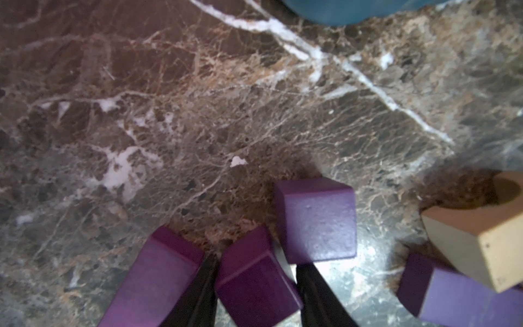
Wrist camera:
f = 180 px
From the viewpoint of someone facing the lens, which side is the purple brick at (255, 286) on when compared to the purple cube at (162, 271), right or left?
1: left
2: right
1
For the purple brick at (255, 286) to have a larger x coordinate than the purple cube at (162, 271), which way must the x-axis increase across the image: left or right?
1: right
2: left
1
